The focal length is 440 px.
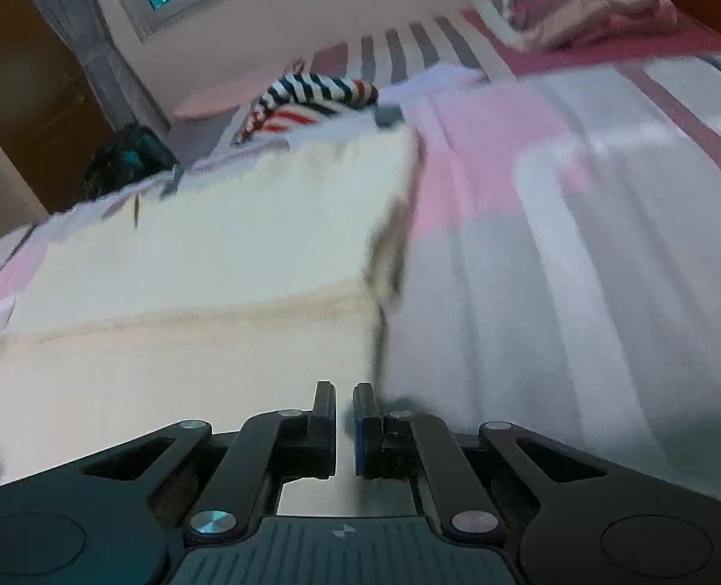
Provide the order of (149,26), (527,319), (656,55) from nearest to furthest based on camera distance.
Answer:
(527,319)
(656,55)
(149,26)

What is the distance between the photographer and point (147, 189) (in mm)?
450

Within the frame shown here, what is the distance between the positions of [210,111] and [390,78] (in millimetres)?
736

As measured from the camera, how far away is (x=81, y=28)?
4.583ft

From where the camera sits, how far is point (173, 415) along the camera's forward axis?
0.715ft

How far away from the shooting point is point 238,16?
5.112ft

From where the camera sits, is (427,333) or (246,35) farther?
(246,35)

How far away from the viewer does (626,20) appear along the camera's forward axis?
0.878 m

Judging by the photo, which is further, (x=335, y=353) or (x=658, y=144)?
(x=658, y=144)

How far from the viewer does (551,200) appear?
9.39 inches

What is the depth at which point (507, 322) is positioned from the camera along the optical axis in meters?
0.196

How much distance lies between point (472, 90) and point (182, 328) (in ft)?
1.030

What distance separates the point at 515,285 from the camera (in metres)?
0.208

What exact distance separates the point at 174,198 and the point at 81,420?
238 millimetres

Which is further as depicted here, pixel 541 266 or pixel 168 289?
pixel 168 289

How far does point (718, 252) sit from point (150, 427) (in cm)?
31.8

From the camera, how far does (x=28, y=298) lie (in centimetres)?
38.2

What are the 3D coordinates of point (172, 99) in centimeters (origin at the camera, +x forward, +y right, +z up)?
(179.5, -86.4, 89.6)

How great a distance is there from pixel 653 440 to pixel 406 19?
1.850 meters

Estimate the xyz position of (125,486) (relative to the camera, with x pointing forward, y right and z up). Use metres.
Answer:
(0.060, -0.037, -0.032)

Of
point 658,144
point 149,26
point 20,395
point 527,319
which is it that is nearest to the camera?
point 527,319

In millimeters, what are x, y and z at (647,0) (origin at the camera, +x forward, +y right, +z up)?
(811, 776, 771)

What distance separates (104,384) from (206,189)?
0.678 ft
